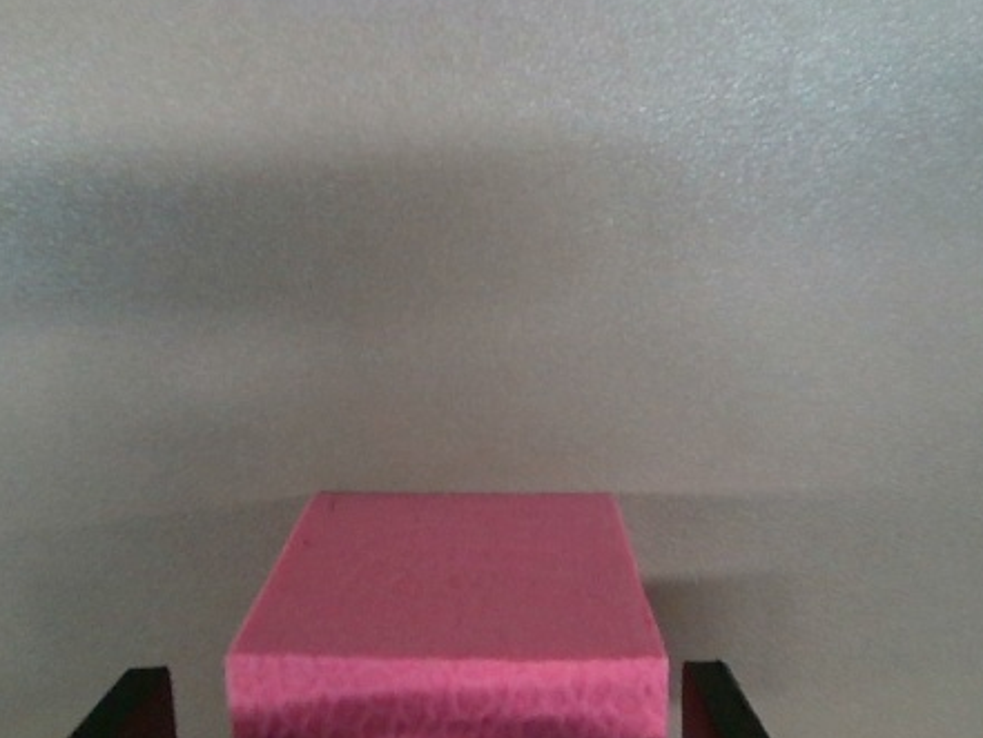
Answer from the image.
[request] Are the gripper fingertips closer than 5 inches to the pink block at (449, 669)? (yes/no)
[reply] Yes.
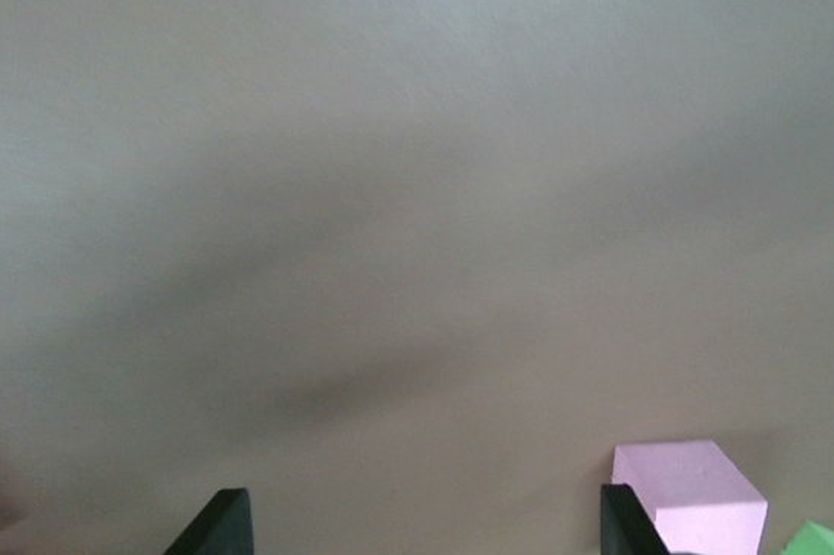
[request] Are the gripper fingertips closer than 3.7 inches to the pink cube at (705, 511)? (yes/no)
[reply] No.
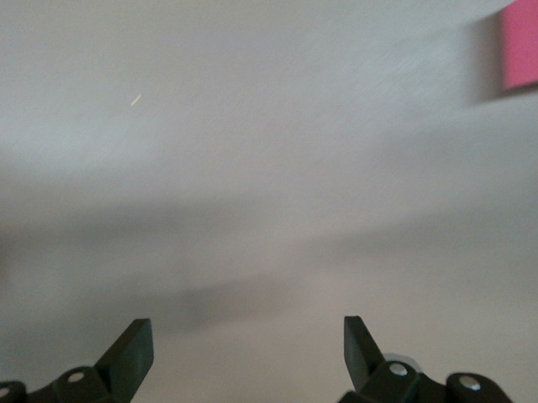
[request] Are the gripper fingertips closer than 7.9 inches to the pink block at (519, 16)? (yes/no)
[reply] No.
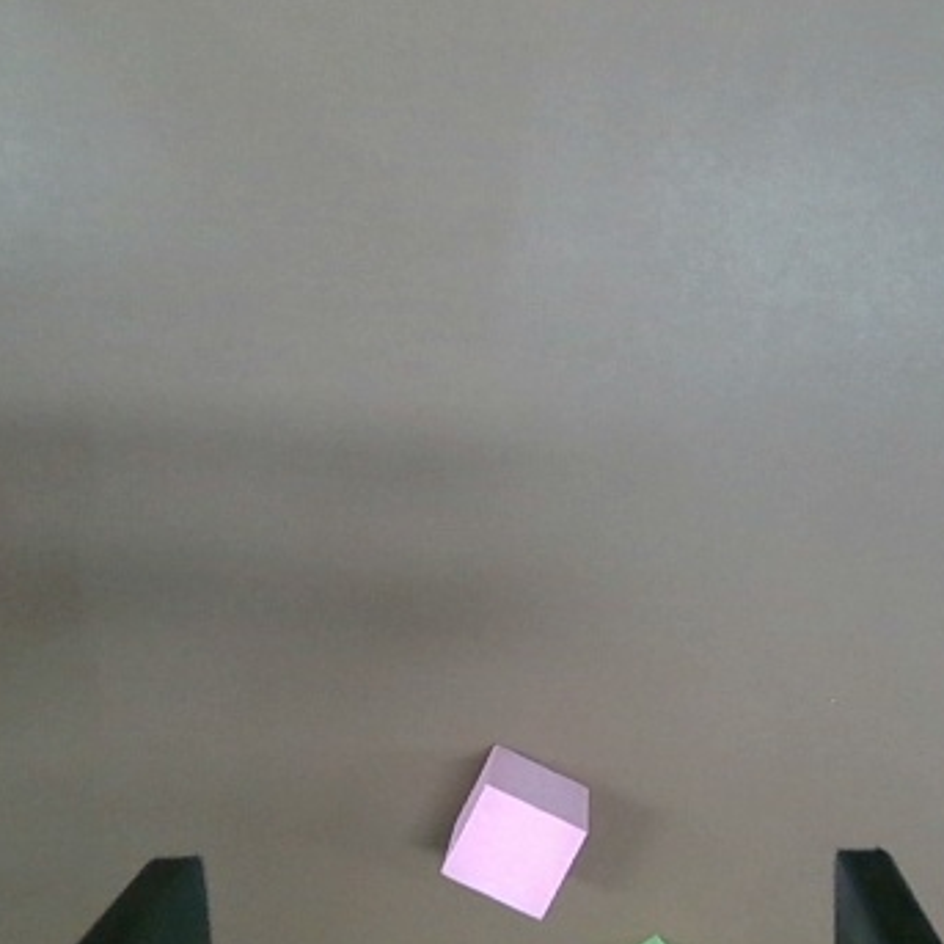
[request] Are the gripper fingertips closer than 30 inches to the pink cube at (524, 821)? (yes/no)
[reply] Yes.
